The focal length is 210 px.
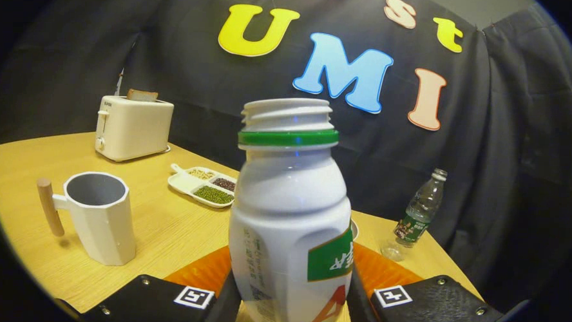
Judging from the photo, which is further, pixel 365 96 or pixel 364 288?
pixel 365 96

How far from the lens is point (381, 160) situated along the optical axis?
709mm

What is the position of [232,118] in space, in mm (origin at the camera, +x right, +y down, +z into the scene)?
(-189, -173, 716)

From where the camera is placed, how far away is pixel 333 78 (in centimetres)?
67.2

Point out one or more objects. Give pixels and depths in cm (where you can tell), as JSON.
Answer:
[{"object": "cream toaster", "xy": [132, 127], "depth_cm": 40.7}, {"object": "orange ribbed coaster", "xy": [203, 272], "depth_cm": 9.2}, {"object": "white faceted cup", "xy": [102, 218]}, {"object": "white bottle", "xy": [291, 221], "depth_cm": 7.1}, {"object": "clear plastic water bottle", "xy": [420, 212]}, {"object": "wooden tabletop", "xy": [163, 234], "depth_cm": 24.5}]

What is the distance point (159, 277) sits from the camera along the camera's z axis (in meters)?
0.165

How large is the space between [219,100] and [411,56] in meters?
0.767

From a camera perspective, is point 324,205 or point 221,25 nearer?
point 324,205

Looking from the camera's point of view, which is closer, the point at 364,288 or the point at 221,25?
the point at 364,288

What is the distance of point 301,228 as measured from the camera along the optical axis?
7.0 cm

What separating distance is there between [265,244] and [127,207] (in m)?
0.179

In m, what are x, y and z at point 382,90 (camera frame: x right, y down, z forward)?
(0.347, -0.292, 0.666)

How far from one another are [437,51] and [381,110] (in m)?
0.462

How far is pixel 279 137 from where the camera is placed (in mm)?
71

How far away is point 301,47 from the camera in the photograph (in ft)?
2.154

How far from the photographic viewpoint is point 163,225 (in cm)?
26.7

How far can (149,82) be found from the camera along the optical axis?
700mm

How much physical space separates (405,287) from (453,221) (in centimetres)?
91.7
